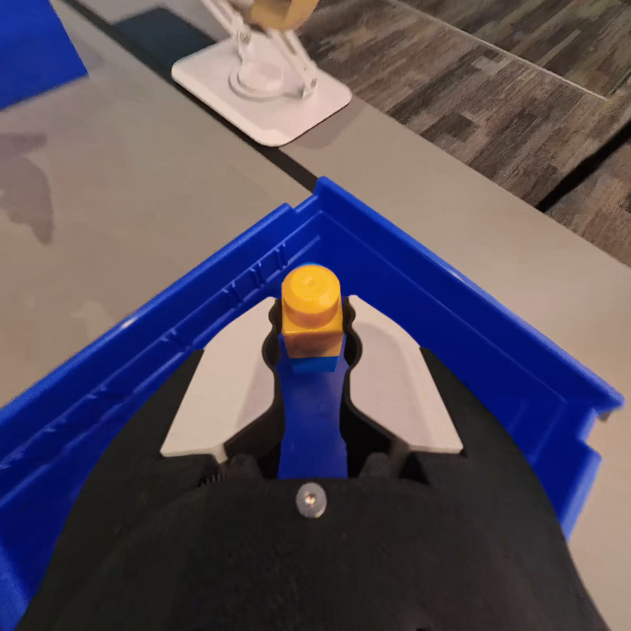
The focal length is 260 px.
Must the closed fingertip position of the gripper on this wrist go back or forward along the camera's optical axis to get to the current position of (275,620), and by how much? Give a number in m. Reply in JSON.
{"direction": "back", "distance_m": 0.108}

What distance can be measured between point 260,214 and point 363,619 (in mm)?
309

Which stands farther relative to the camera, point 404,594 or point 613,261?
point 613,261

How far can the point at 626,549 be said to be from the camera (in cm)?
19.8

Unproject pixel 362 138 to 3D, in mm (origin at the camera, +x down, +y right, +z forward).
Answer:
(-234, 62, 350)

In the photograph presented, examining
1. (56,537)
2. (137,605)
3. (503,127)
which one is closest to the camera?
(137,605)

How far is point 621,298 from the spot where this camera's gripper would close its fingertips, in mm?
349

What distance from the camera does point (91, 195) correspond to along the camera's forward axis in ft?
0.96

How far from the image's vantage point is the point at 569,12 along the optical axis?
2103mm

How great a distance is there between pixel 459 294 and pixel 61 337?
322mm

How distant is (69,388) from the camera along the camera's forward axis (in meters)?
0.13

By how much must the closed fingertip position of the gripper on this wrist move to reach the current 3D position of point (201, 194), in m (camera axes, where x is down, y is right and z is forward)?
(-0.131, -0.128, 0.157)

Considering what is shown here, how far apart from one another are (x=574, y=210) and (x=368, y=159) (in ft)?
5.13

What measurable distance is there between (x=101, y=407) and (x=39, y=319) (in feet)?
0.50

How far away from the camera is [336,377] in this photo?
0.23m

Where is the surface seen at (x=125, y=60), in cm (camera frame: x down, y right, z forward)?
(-37.3, -27.8, 38.7)

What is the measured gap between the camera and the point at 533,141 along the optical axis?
1.47m

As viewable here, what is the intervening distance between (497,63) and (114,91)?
2.46 metres

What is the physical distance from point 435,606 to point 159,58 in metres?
0.60

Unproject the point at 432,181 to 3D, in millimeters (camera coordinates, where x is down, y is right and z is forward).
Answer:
(-165, 145, 326)

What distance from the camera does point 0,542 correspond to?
0.473ft

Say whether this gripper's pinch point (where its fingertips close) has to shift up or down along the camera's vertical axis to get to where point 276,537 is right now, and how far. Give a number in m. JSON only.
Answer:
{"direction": "down", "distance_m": 0.045}

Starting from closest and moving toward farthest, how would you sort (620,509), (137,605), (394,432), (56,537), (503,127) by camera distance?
(137,605), (394,432), (56,537), (620,509), (503,127)

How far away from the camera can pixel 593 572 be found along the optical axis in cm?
19.1

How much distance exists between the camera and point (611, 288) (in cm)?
28.2

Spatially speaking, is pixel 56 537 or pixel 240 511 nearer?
pixel 240 511

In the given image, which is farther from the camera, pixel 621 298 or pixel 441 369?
pixel 621 298
